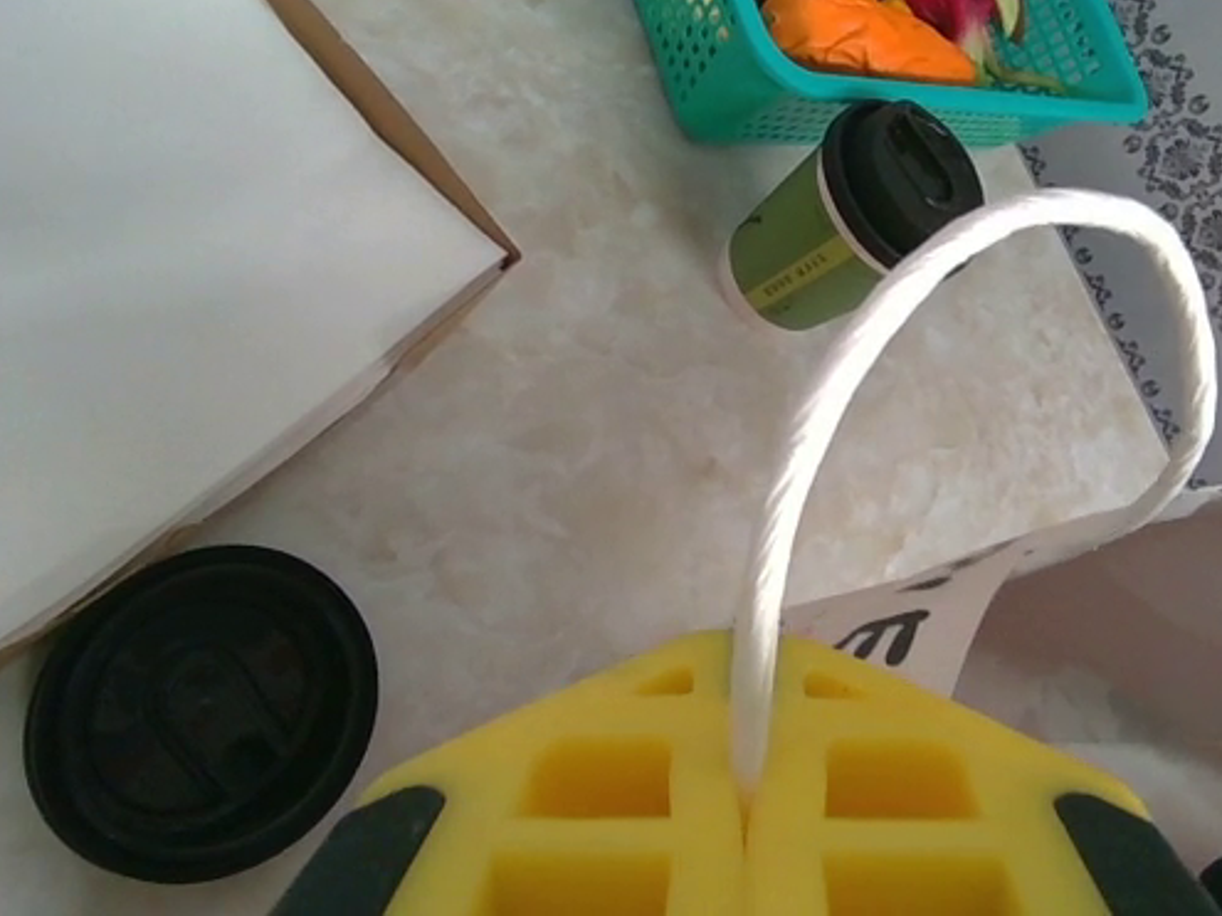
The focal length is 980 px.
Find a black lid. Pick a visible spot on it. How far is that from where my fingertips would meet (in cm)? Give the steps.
Where the fingertips would meet: at (749, 686), depth ≈ 9.4 cm
Black lid: at (201, 712), depth ≈ 28.5 cm
Ahead = object depth − fingertip depth = 28.5 − 9.4 = 19.1 cm
Right of the fingertips ≈ -16.1 cm
Down from the fingertips ≈ 7.9 cm
Distance = √(ahead² + right² + down²) = √(19.1² + (-16.1)² + 7.9²) = 26.2 cm
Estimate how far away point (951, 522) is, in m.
0.534
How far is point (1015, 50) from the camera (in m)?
0.674
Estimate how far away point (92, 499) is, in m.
0.271
